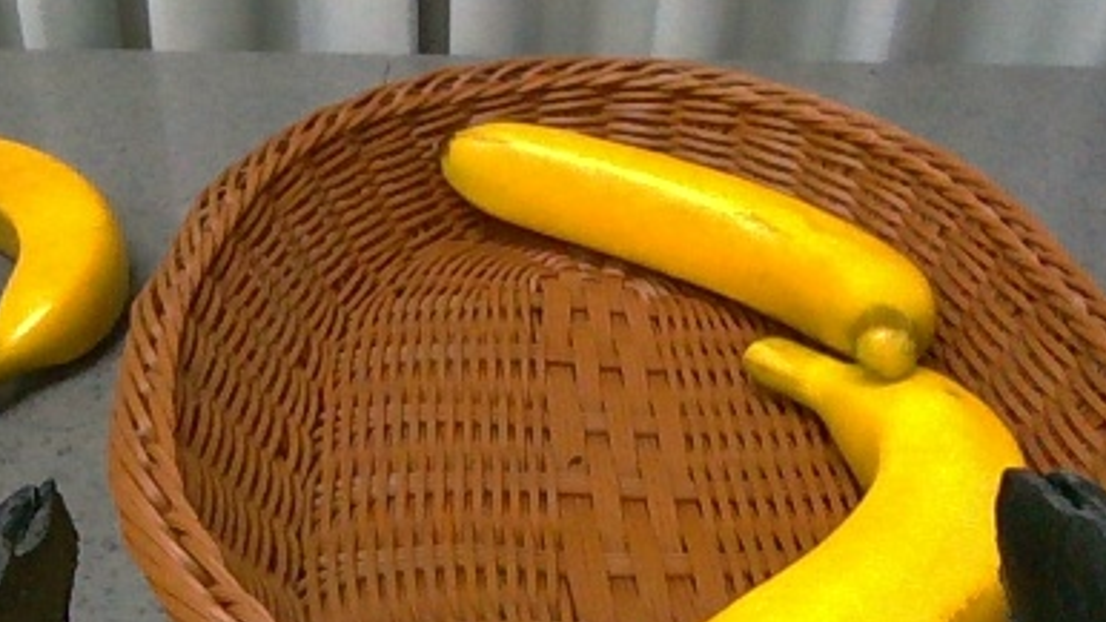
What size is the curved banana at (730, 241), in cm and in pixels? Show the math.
Actual size ≈ 16.9 cm
Edges: (463, 131), (932, 325)
Size in the image = √((932 − 463)² + (325 − 131)²) = 508 px
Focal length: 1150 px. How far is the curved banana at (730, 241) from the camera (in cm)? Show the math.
Distance from the camera = focal length × actual size / size in the image = 1150 × 16.9 / 508 = 38.3 cm
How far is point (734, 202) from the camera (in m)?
0.373
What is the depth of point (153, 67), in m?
0.621
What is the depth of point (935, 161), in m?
0.369
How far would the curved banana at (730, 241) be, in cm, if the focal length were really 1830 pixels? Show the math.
Distance from the camera = focal length × actual size / size in the image = 1830 × 16.9 / 508 = 60.9 cm
